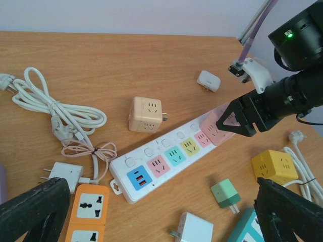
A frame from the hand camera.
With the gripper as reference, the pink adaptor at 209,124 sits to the right.
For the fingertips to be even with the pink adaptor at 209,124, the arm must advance 11.7 inches.
